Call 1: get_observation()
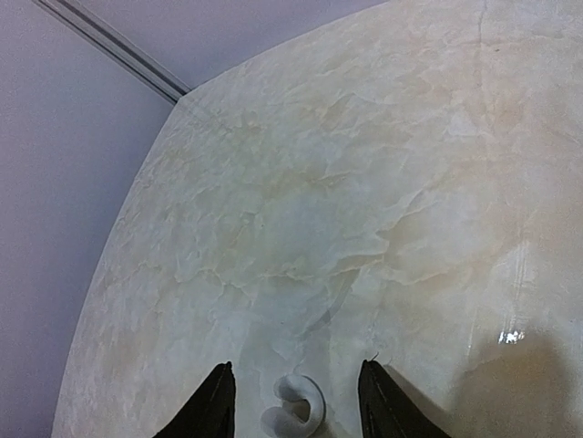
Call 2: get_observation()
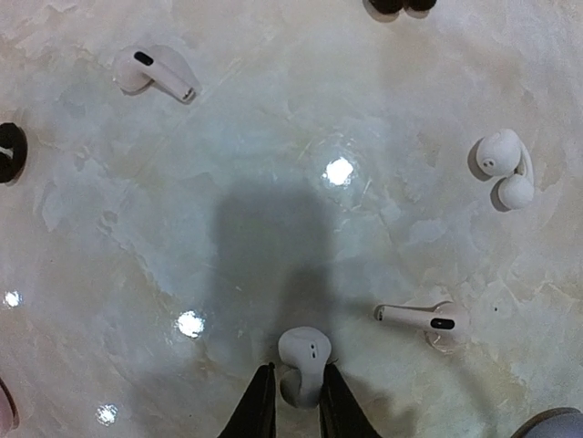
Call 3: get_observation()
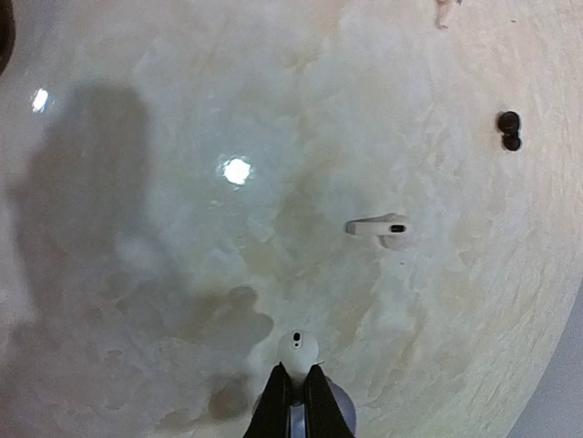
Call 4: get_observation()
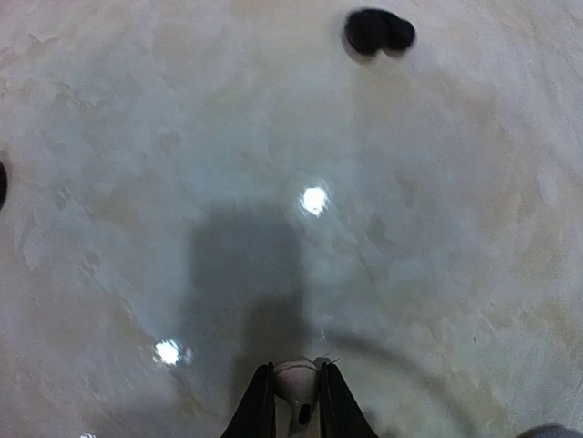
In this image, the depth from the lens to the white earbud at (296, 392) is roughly 87mm.
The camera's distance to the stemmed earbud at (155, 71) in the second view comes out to 87mm.
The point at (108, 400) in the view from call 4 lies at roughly 92mm from the camera.
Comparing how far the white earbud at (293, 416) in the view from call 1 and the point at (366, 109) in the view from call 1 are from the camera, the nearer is the white earbud at (293, 416) in the view from call 1.
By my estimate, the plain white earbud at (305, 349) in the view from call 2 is 93mm from the camera.
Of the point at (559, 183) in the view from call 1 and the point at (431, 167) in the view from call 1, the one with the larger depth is the point at (431, 167) in the view from call 1.
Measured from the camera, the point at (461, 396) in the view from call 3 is 216mm away.
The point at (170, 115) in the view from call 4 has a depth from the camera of 100mm.
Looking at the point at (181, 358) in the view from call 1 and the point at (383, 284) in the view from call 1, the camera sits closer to the point at (383, 284) in the view from call 1.
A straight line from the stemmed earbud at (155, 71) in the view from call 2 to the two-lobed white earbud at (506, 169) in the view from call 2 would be 118mm long.
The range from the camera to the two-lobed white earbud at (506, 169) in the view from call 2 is 83mm.
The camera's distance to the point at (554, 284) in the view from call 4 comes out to 102mm.
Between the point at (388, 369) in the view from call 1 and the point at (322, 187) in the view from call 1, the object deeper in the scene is the point at (322, 187) in the view from call 1.
